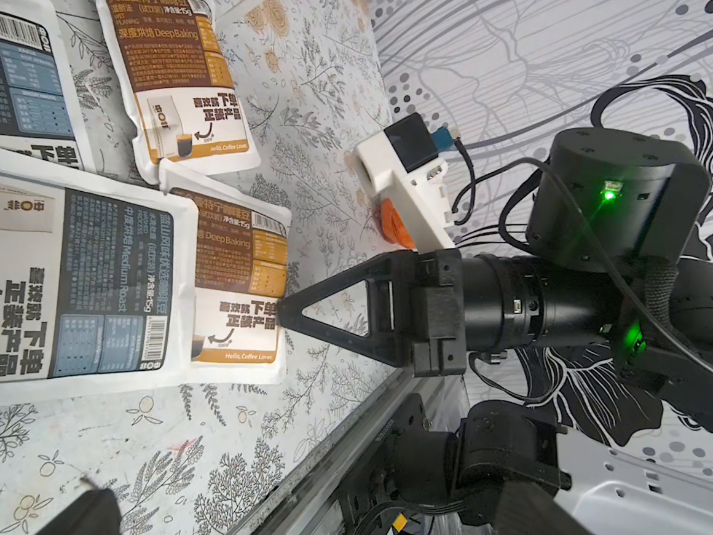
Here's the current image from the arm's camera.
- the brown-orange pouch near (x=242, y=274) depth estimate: 25.4 cm
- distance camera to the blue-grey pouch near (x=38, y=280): 16.3 cm
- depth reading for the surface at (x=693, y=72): 55.4 cm
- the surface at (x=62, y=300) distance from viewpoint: 17.1 cm
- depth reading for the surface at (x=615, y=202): 23.0 cm
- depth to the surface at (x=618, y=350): 26.8 cm
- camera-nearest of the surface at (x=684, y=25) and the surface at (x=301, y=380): the surface at (x=301, y=380)
